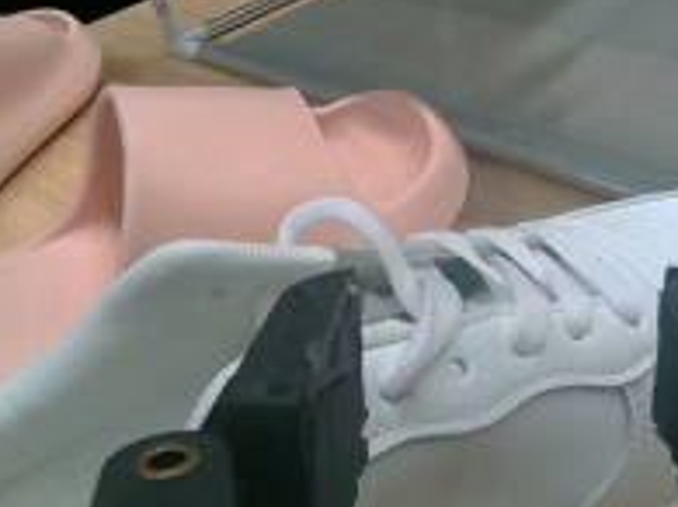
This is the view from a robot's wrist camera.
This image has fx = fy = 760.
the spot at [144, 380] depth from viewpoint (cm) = 17.5
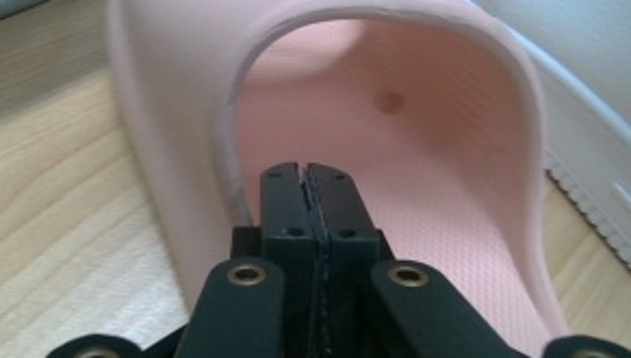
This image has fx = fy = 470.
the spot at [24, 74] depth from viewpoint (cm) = 16.4
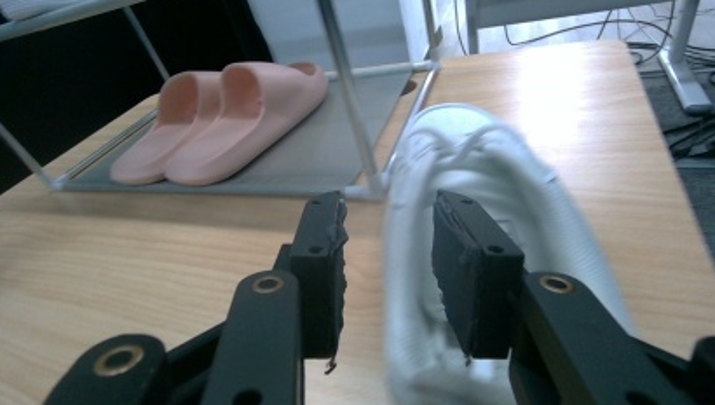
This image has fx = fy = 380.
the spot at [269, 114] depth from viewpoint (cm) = 42.6
